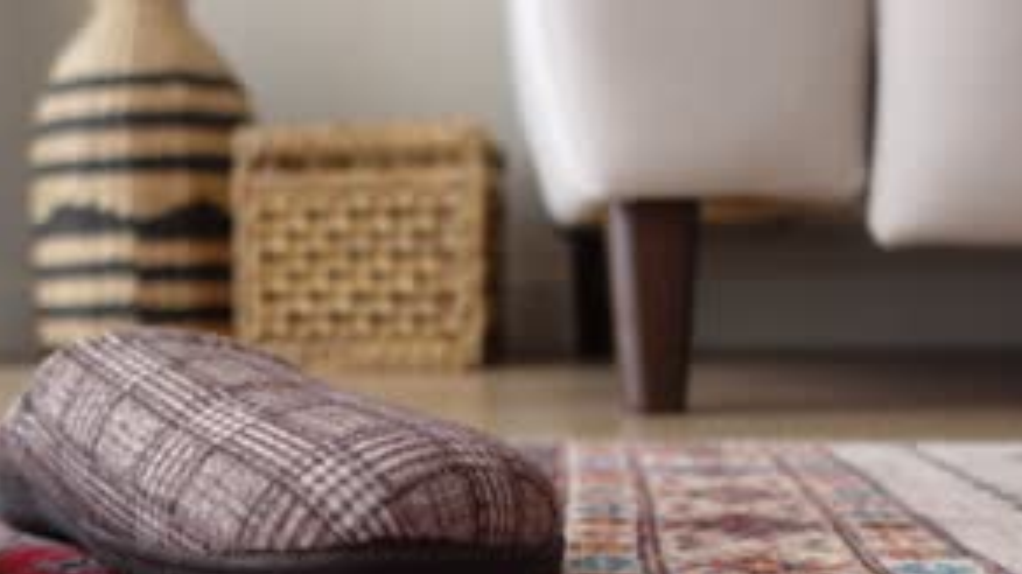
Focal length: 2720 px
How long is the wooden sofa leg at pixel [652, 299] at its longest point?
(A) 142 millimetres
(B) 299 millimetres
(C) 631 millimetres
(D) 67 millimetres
(A) 142 millimetres

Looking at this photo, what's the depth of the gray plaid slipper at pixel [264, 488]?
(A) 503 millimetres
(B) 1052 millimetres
(B) 1052 millimetres

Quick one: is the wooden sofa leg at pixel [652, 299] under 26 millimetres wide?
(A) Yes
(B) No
(B) No

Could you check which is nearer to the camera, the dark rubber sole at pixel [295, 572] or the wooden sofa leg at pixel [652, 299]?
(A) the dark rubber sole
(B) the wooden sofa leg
(A) the dark rubber sole

